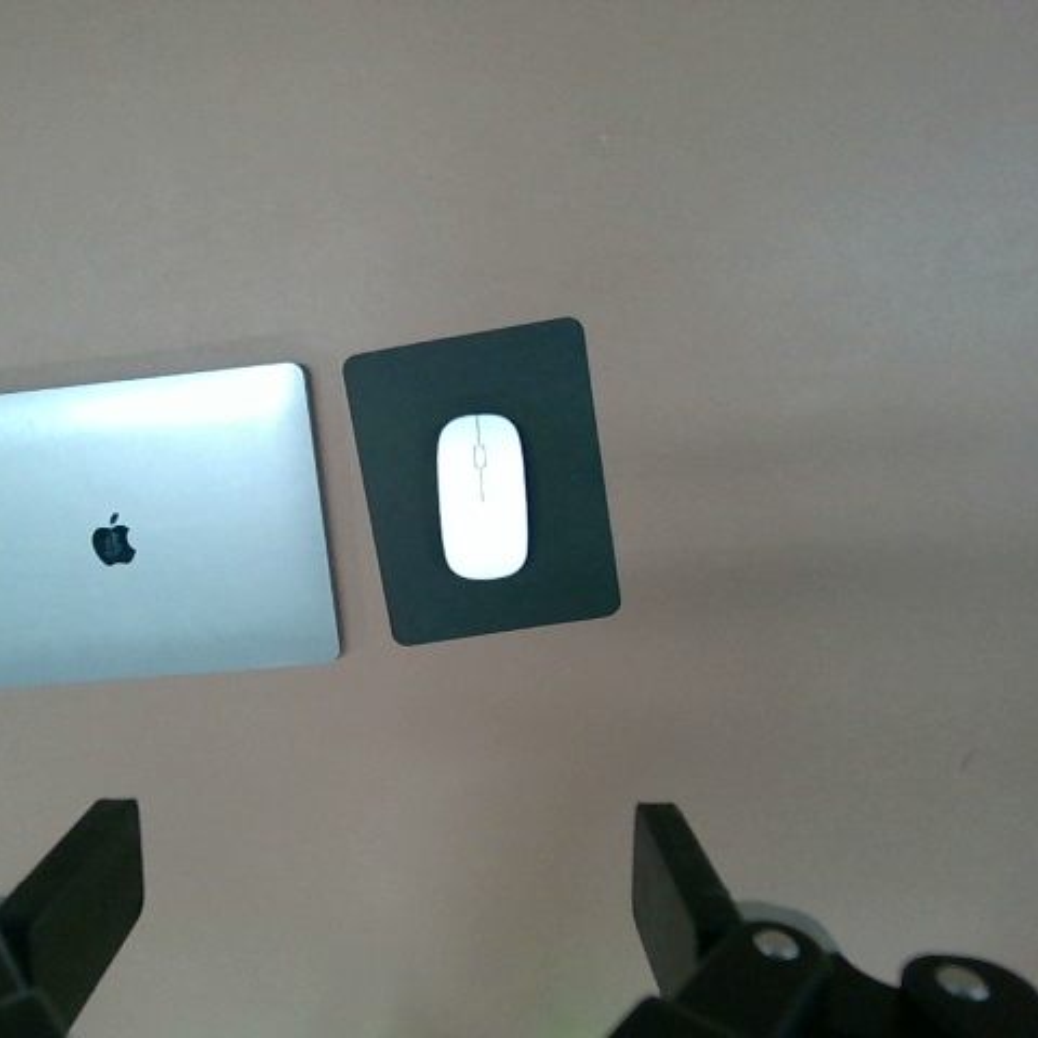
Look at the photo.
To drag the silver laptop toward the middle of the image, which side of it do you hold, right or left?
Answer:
Right.
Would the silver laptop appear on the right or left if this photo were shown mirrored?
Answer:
Right.
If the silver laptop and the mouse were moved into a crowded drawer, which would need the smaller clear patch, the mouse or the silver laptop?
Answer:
The mouse.
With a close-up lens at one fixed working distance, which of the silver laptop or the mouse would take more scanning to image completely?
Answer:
The silver laptop.
